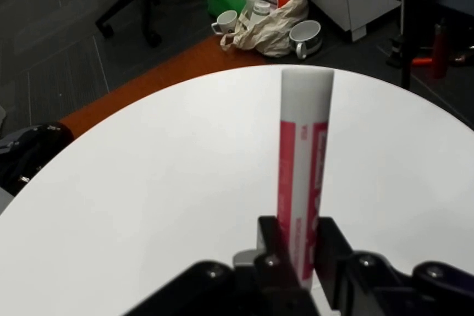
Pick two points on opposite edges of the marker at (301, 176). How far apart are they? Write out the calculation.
True size ≈ 1.6 cm
Edges: (279, 174), (322, 178)
Size in pixels = √((322 - 279)² + (178 - 174)²) = 43 px
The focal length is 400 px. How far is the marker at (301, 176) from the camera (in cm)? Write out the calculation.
Distance from the camera = focal length × true size / size in pixels = 400 × 1.6 / 43 = 14.9 cm
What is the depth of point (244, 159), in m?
0.44
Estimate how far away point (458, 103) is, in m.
1.22
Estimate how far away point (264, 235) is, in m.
0.15
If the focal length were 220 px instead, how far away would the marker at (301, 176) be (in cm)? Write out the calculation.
Distance from the camera = focal length × true size / size in pixels = 220 × 1.6 / 43 = 8.2 cm
